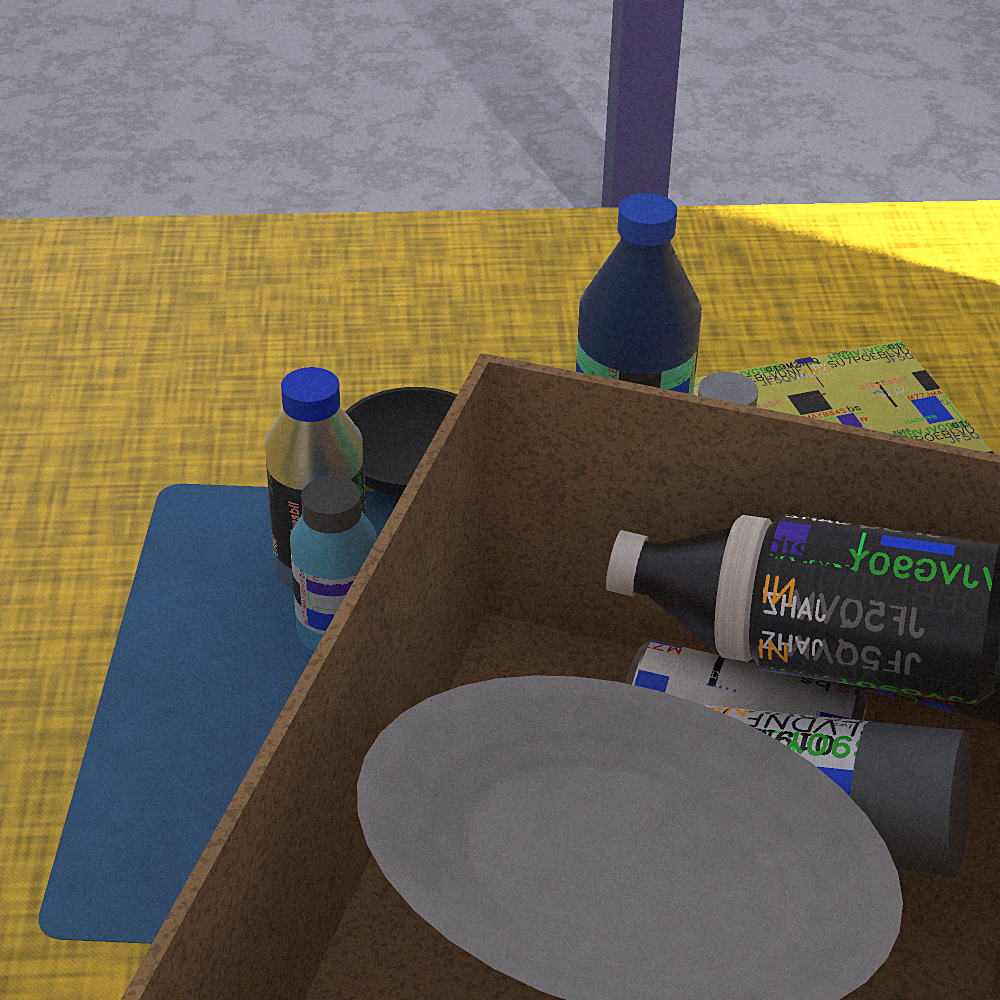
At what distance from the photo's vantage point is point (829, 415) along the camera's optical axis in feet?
3.741

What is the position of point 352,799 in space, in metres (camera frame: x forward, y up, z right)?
(0.834, -0.133, -0.065)

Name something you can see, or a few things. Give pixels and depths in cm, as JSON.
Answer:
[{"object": "bottle", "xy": [327, 552], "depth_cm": 95.0}]

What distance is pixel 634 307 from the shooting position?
3.189ft

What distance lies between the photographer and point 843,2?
299.3 centimetres

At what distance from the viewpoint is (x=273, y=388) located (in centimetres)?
117.4

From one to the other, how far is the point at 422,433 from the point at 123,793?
12.30 inches

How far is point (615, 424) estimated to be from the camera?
90.9 centimetres

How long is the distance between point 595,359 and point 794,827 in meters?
0.328

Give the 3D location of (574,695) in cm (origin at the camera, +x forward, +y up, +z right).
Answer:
(79.3, -8.3, 3.1)

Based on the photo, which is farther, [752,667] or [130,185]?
[130,185]

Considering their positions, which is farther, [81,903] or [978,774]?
[978,774]

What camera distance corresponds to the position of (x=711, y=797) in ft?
2.510

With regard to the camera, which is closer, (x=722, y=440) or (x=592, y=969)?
(x=592, y=969)

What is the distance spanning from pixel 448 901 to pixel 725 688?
0.823ft

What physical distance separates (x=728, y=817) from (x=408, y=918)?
7.11 inches

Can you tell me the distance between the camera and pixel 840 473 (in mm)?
886

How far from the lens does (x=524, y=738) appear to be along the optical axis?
30.29 inches
